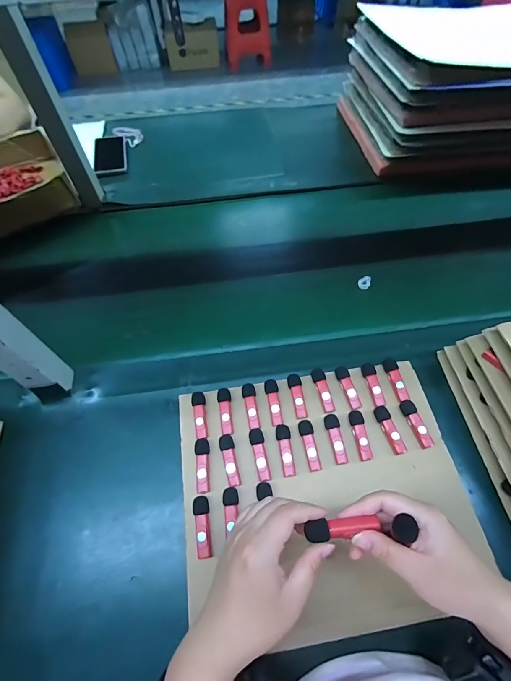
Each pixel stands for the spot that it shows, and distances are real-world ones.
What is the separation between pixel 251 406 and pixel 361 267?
1.332 feet

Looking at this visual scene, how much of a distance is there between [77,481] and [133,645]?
0.193m

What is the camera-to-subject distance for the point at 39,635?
0.367 metres

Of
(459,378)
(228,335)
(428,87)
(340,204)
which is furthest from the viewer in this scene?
(340,204)

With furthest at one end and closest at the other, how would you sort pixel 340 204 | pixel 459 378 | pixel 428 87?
pixel 340 204 > pixel 428 87 > pixel 459 378

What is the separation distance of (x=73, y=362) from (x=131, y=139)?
660mm

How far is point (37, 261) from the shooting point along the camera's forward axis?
0.601 meters

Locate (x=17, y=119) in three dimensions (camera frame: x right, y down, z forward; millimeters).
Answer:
(-636, -591, 885)

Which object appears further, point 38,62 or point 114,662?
point 38,62

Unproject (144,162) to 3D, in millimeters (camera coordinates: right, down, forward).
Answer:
(-273, -437, 812)

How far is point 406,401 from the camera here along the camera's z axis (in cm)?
46.6

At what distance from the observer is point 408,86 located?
626 millimetres

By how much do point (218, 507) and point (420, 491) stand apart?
0.257 metres

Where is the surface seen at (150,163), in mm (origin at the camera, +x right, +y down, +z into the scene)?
(-257, -433, 810)

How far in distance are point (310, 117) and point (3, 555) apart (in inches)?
46.90

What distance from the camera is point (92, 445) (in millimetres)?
458

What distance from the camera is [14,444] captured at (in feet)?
1.505

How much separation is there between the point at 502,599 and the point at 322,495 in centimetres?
19.6

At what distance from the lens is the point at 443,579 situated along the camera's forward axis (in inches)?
10.38

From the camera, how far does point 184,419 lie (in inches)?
18.39

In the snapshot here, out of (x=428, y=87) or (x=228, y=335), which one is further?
(x=428, y=87)

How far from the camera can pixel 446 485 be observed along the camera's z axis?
0.422 m

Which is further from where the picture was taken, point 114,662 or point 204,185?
point 204,185
